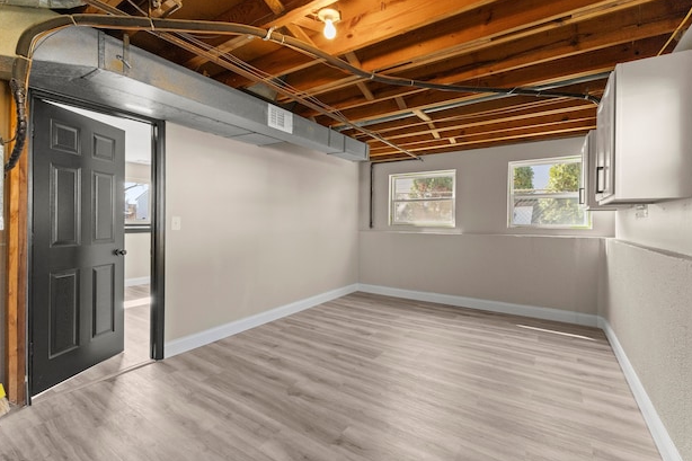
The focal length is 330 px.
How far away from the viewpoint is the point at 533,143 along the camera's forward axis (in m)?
4.65

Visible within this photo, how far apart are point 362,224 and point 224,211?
3.04 meters

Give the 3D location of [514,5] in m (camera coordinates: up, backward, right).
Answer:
(1.30, -1.90, 0.97)

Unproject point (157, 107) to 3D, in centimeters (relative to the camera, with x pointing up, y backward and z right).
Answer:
(97, -259, -148)

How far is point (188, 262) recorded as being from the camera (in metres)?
3.27

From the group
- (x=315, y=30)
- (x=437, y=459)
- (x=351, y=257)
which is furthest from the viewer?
(x=351, y=257)

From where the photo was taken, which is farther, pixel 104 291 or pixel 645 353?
pixel 104 291

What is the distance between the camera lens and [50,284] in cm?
243

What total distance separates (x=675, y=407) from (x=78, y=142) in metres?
4.21

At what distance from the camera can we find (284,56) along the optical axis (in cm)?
252

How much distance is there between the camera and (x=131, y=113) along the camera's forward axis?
2.78m

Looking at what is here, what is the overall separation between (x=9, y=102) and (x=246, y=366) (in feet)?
8.27

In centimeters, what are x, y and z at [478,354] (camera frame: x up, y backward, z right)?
(-120, -323, 128)

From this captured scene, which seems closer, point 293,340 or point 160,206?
point 160,206

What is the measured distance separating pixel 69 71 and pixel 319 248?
358 cm

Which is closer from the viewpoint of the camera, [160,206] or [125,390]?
[125,390]

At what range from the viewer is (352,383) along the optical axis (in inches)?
104

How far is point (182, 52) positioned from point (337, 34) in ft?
4.09

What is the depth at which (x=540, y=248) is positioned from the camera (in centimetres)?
448

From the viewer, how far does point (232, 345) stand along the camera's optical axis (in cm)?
339

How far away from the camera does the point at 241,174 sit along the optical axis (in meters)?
3.79

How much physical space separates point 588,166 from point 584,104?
1.97ft

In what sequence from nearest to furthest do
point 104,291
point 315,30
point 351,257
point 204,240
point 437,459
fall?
point 437,459 → point 315,30 → point 104,291 → point 204,240 → point 351,257
